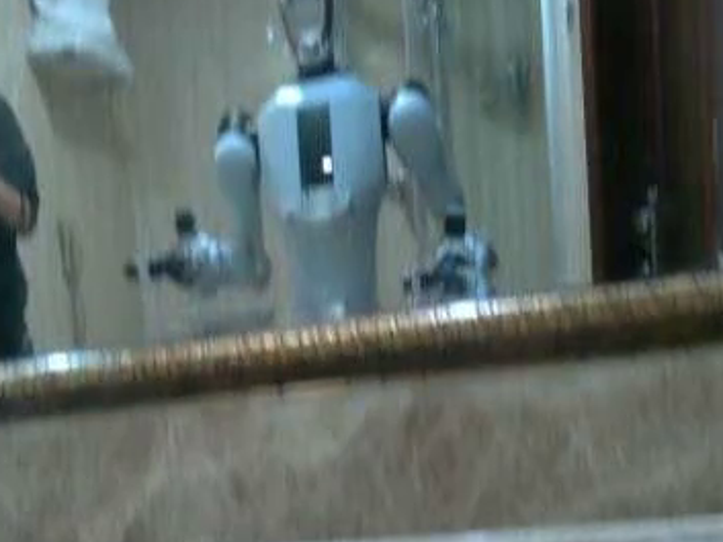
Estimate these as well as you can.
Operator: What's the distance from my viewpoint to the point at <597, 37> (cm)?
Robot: 169.9 centimetres.
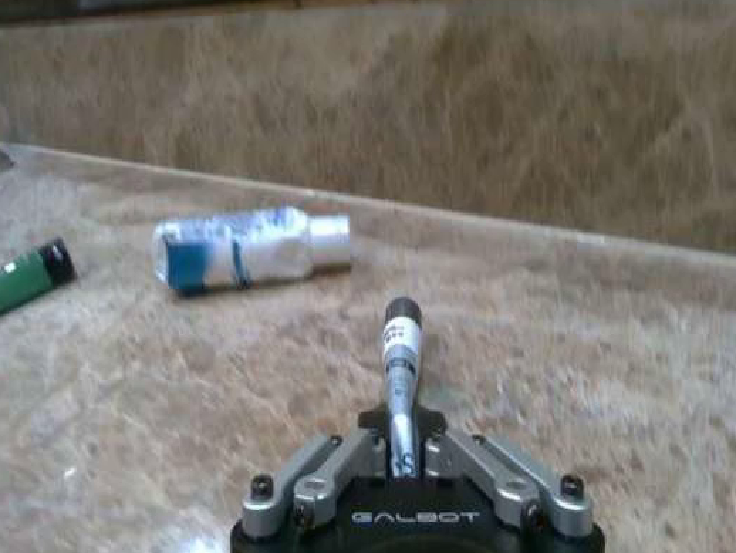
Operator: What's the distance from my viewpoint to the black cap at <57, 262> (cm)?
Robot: 37.1 centimetres.
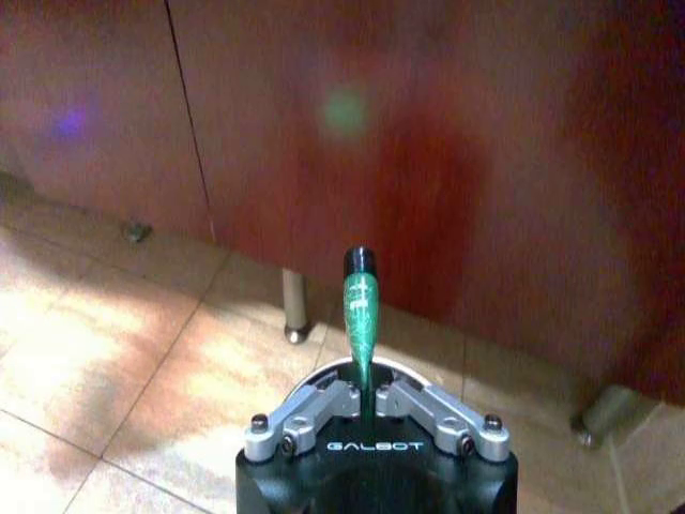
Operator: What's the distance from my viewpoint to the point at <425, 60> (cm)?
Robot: 37.1 centimetres.
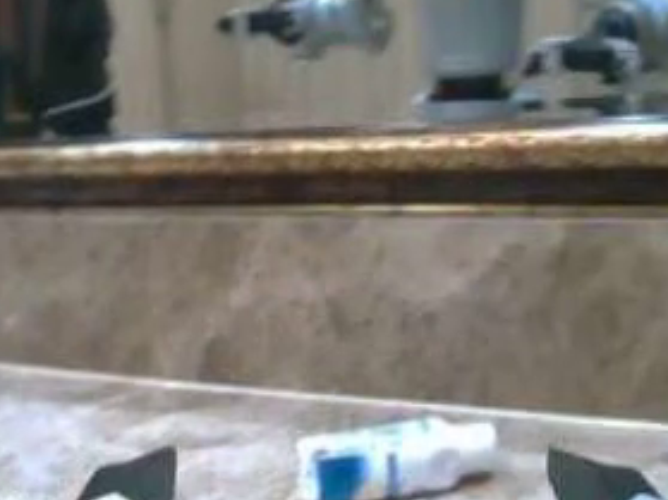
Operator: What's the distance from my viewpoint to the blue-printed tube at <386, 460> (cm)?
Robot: 54.0 centimetres.
